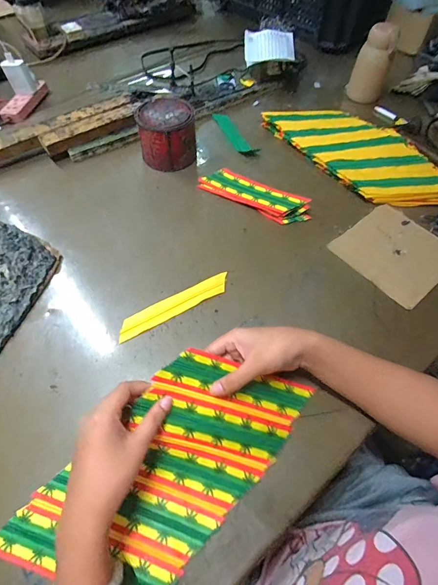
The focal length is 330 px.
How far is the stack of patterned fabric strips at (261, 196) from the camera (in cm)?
58.2
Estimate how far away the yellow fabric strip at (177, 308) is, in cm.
47.4
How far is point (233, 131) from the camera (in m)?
0.69
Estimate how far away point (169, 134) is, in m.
0.57
